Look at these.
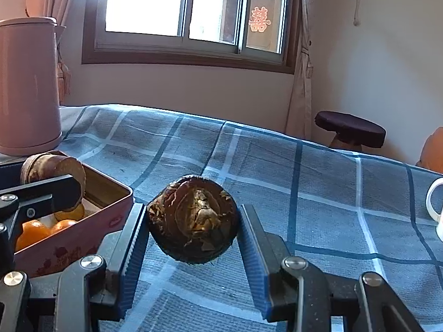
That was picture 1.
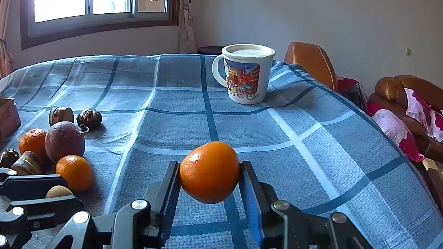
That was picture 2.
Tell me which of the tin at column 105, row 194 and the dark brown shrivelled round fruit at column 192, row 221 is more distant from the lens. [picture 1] It's the tin.
